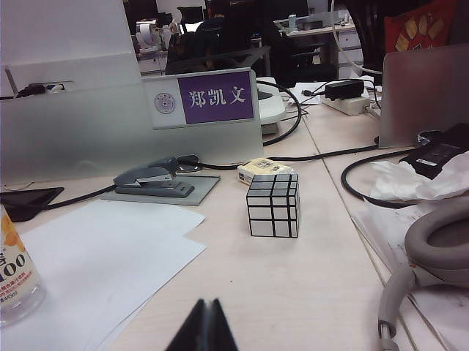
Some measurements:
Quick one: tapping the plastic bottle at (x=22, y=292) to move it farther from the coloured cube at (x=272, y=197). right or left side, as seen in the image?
right

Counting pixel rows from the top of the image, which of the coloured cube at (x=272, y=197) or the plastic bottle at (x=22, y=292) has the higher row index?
the plastic bottle

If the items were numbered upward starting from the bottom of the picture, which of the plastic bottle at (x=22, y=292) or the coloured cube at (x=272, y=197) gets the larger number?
the coloured cube

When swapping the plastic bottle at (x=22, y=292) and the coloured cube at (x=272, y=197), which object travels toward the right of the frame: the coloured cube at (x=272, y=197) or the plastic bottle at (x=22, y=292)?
the plastic bottle

